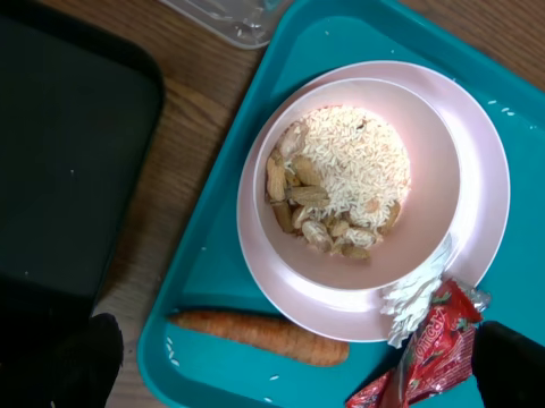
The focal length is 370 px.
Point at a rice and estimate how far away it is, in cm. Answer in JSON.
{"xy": [354, 147], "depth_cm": 23.3}
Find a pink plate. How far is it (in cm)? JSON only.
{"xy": [336, 313], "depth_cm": 26.1}
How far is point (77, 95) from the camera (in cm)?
21.9
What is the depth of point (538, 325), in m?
0.306
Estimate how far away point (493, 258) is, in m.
0.259
